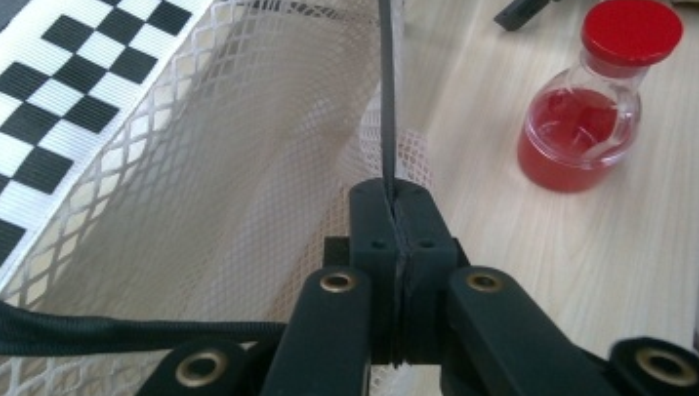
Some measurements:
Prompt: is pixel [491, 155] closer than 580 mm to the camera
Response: yes

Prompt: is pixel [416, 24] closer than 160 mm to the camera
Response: no

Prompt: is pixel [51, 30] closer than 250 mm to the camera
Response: yes

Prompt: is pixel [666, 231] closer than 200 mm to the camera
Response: no

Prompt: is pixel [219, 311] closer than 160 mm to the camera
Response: no

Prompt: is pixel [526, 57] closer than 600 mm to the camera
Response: yes

